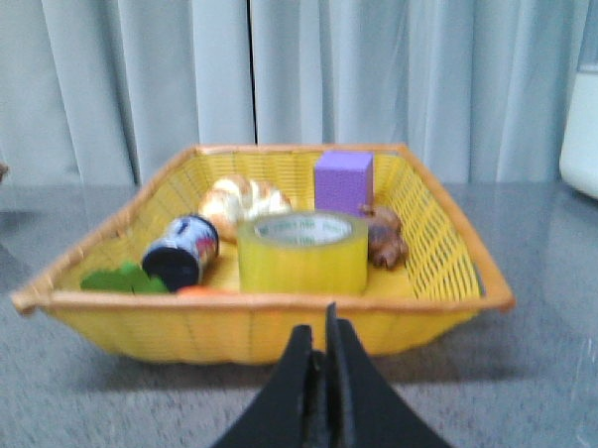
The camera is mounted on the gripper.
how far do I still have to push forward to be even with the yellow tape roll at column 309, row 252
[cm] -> 23.2
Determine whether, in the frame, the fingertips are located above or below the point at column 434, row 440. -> above
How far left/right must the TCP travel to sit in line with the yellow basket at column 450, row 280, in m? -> 0.092 right
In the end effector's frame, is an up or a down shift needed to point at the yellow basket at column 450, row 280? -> down
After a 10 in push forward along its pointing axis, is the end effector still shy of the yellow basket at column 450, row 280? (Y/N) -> N
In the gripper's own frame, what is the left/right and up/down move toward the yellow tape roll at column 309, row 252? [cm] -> 0.8 left / 7.3 down
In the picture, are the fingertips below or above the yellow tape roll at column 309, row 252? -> below
